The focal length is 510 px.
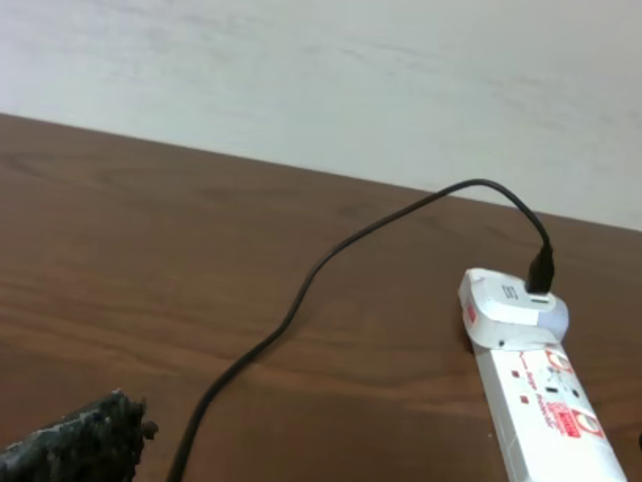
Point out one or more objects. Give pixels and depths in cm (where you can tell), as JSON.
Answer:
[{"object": "cable", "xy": [292, 314]}, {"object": "white wall", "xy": [355, 69], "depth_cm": 55.4}, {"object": "socket", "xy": [542, 399], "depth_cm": 29.1}]

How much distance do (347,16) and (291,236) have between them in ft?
0.781

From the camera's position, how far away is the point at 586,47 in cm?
52.3

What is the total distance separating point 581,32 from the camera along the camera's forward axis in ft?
1.694

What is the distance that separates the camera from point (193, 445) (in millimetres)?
277

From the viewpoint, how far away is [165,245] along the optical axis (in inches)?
17.38

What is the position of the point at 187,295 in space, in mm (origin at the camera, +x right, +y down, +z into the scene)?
(-96, 40, 386)

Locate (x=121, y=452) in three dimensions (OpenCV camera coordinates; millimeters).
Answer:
(-36, 39, 96)

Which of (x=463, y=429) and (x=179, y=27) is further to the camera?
(x=179, y=27)

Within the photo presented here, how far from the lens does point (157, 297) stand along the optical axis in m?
0.380

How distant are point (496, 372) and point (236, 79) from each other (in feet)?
1.361

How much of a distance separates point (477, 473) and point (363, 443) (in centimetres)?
6.6

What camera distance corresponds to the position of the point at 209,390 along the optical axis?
12.07 inches

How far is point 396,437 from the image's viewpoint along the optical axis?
0.953 ft

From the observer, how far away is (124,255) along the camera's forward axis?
42.2 cm

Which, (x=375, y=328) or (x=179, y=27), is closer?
(x=375, y=328)

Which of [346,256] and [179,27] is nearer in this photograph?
[346,256]

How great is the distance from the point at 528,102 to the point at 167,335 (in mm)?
452
